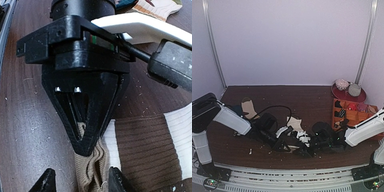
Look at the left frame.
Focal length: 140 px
What's the along-axis gap between the gripper tips and the tan cuff near (90, 172)? -> 1.7 centimetres
Looking at the image, how far left or right of the fingertips is the tan cuff near (90, 172)? -> 0.8 centimetres right
